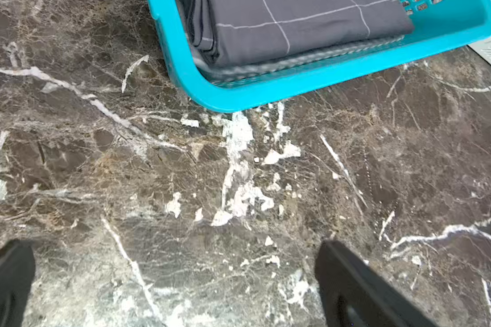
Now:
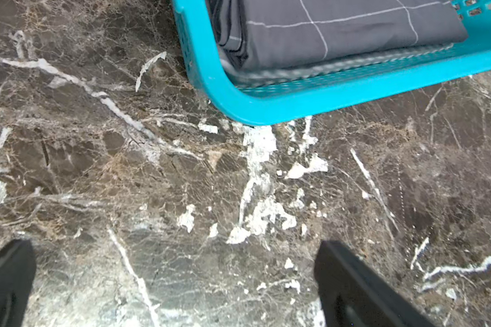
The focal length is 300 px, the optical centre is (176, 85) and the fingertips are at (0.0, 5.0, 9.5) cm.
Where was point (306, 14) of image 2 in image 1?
[270, 15]
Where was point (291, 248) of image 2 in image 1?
[270, 227]
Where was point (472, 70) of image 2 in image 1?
[413, 57]
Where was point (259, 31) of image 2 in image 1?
[228, 32]
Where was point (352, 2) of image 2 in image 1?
[310, 3]
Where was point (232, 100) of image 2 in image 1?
[204, 91]
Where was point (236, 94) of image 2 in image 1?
[207, 86]
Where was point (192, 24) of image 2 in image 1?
[167, 28]
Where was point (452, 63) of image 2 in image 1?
[401, 51]
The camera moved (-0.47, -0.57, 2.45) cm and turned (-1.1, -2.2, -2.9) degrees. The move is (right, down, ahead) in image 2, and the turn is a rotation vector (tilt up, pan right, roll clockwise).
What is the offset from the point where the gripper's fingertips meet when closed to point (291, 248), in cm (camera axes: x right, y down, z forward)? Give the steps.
In image 1: (270, 227)
Lens distortion: small
Without the rotation = (270, 227) rotated by (1.1, 2.2, 2.9) degrees = (275, 227)
Parallax in y = 227 - 248 = -21 px
Pixels from centre = 227 - 85 = 142 px
Depth = (focal length * move down - pixels from centre * move ahead) / parallax = (300 * (-0.57) - 142 * 2.45) / (-21) = (-171 - 347.9) / (-21) = -518.9 / (-21) = 24.7 cm
Right of the camera ~ 9.5 cm
Down from the camera ~ 12.6 cm
Offset = (right, down, depth) - fingertips = (9.5, 12.6, 24.7) - (0.0, 5.0, 9.5) = (9.5, 7.6, 15.2) cm
Would the fingertips close on that exact spot? no
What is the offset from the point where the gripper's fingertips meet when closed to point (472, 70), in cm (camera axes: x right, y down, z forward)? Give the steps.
In image 1: (413, 57)
Lens distortion: small
Without the rotation = (413, 57) rotated by (1.1, 2.2, 2.9) degrees = (434, 63)
Parallax in x = 434 - 472 = -38 px
Pixels from centre = 434 - 176 = 258 px
Depth = (focal length * move right - pixels from centre * move ahead) / parallax = (300 * (-0.47) - 258 * 2.45) / (-38) = (-141 - 632.1) / (-38) = -773.1 / (-38) = 20.3 cm
Right of the camera = (x - centre x) * depth / focal length = (472 - 176) * 20.3 / 300 = 20.0 cm
Down from the camera = (y - centre y) * depth / focal length = (70 - 85) * 20.3 / 300 = -1.0 cm
Offset = (right, down, depth) - fingertips = (20.0, -1.0, 20.3) - (0.0, 5.0, 9.5) = (20.0, -6.0, 10.8) cm
Would the fingertips close on that exact spot? no
